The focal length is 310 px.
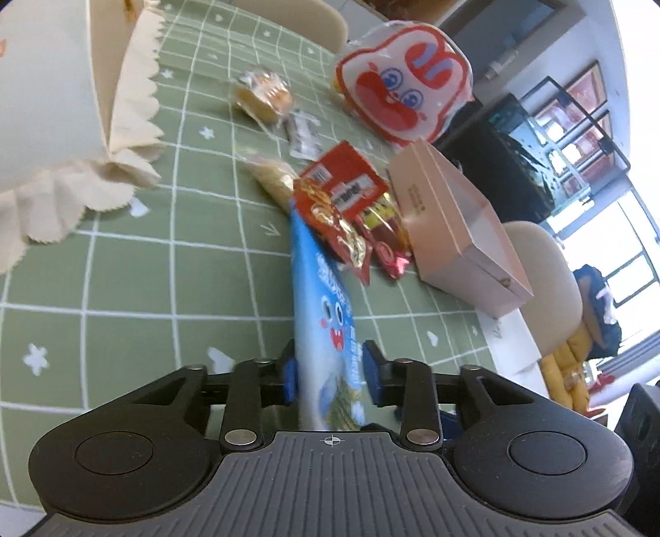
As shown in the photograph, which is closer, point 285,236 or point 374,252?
point 285,236

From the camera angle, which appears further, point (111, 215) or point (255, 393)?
point (111, 215)

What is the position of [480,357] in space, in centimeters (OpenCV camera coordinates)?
(17.4, 9.8, 32.1)

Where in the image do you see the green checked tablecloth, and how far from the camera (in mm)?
(123,289), 135 mm

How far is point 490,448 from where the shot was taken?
0.172 ft

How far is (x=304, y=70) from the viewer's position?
458 mm

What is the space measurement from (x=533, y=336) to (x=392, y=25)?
2.485 feet

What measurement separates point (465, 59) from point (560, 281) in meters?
0.612

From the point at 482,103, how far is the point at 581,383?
84.62 inches

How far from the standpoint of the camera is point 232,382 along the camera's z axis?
0.275ft

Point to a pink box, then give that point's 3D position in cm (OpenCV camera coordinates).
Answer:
(453, 231), at (12.2, -4.2, 29.0)

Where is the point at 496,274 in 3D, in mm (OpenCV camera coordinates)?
(183, 1, 310)

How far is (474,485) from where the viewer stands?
0.044 metres

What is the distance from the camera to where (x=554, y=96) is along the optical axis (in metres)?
1.747

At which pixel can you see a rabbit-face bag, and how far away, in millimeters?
[406, 90], 413 millimeters

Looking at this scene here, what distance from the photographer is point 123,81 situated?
0.185 meters

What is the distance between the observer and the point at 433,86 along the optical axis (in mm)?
406

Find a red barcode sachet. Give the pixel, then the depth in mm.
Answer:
[350, 186], 260 mm

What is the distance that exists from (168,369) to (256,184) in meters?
0.161

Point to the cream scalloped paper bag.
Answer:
(62,104)

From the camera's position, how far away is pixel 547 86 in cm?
168.7

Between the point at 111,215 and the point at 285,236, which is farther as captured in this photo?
the point at 285,236

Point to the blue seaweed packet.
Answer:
(326, 305)
